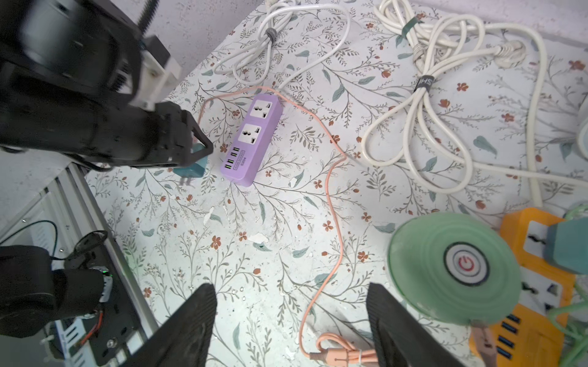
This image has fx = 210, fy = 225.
### What's the range from the camera to the point at (436, 98) (meters)? Tell me briefly.
Somewhere near 0.331 m.

### how far is the point at (222, 89) from the point at (498, 38) in real life
(Unit: meters) Tell me briefly.
0.512 m or so.

### Looking at this photo, what's the depth of the point at (222, 89) (meters)? Tell me briefly.
Somewhere near 0.455 m.

### Estimate how far the point at (160, 112) lies from the point at (314, 290) in the physical scene. (Unit: meters) Tell me briefly.
Best guess: 0.275 m.

### How far does the point at (498, 38) lie from the point of view of this shot (meters)? Tell me briefly.
Its depth is about 0.343 m.

### What is the true 3D distance from the point at (436, 98) to the point at (321, 201) (meters)? Tell me briefly.
Best guess: 0.243 m.

